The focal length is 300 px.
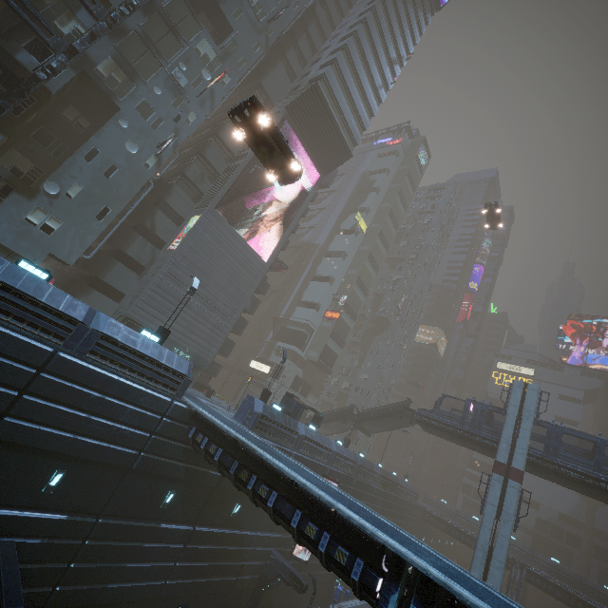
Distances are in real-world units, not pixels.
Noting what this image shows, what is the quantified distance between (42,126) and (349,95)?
103ft

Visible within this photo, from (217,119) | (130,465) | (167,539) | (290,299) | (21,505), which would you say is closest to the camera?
(21,505)

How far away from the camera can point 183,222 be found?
98.3 feet

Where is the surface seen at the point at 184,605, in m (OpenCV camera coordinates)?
(-4.87, 12.33, 12.43)

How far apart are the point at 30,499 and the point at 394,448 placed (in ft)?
264

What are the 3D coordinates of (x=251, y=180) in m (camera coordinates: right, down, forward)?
(-9.25, -21.57, 53.31)

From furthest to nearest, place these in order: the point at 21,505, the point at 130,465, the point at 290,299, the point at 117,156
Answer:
the point at 290,299 → the point at 117,156 → the point at 130,465 → the point at 21,505

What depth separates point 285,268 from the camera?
44812 mm

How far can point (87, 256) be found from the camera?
83.9 ft

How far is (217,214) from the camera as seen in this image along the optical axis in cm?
2916

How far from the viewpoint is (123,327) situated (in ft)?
49.6

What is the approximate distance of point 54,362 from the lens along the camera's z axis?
1248 centimetres

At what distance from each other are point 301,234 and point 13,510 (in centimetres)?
6565

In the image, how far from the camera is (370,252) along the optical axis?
60.4m

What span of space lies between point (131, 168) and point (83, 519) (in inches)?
940

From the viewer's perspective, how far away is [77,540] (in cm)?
1390

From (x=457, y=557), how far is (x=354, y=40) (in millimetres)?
104196

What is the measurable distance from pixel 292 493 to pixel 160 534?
34.3 ft

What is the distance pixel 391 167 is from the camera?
224 ft

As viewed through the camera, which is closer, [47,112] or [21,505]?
[21,505]

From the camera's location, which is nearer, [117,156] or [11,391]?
[11,391]

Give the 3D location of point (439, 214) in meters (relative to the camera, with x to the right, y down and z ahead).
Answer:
(35.46, -23.51, 79.62)

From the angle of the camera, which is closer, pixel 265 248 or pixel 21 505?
pixel 21 505
